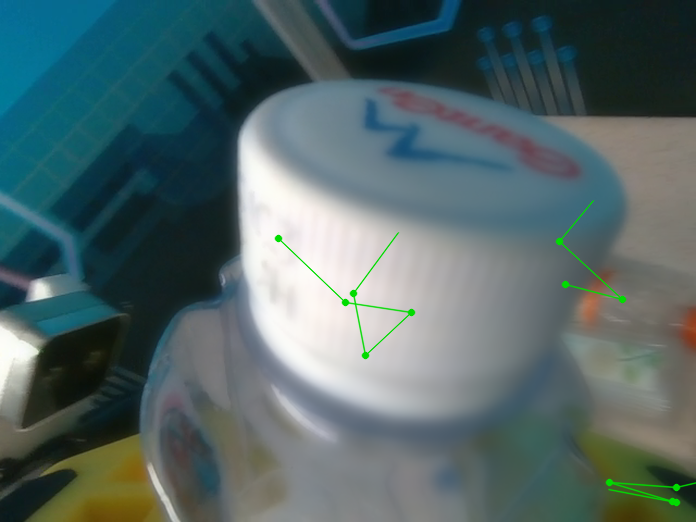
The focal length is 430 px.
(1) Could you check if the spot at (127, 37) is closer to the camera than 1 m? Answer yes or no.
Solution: yes
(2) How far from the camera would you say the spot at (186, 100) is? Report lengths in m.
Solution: 0.67
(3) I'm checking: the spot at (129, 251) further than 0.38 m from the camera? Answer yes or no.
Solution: yes
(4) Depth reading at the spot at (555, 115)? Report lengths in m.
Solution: 0.55
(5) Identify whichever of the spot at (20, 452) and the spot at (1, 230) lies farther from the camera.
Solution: spot at (1, 230)
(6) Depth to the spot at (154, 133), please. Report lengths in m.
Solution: 0.65
